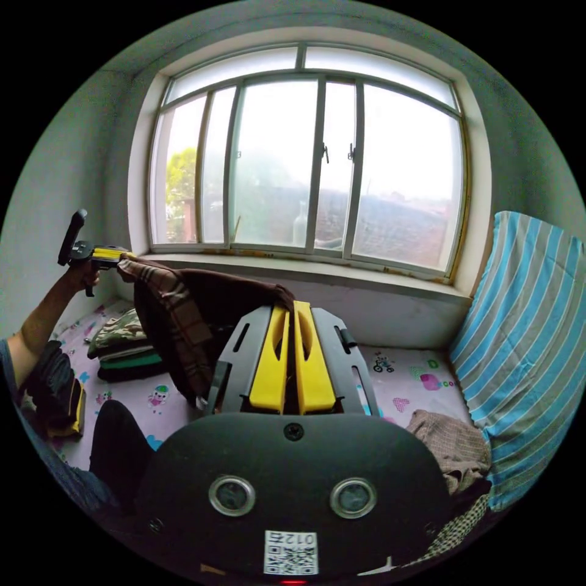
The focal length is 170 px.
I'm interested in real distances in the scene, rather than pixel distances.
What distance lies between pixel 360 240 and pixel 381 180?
1.251 feet

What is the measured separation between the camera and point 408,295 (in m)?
0.802

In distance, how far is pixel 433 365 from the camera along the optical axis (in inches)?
32.39

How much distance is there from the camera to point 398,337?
3.106ft

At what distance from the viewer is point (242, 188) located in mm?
908

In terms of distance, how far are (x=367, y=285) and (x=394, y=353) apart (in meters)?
0.505

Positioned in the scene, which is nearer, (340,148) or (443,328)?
(340,148)

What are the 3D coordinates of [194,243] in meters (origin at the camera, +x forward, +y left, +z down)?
(1.085, 0.724, -0.396)

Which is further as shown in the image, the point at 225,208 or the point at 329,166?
the point at 225,208

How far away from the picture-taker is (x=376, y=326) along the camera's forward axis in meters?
0.937

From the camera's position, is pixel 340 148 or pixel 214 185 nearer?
pixel 340 148

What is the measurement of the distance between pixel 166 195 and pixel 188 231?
397 mm

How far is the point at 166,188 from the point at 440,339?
232.6 cm

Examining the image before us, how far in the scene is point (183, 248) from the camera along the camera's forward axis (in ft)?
3.632

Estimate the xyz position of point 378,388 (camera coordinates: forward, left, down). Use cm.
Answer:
(71.7, -42.0, 44.8)

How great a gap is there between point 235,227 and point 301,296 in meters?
0.627

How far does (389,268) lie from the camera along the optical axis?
95.4 centimetres

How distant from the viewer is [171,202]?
3.324 ft

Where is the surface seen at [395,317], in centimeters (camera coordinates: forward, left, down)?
(88.7, -58.7, 11.2)

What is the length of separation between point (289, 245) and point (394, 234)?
25.50 inches

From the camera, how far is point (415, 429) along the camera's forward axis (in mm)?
437
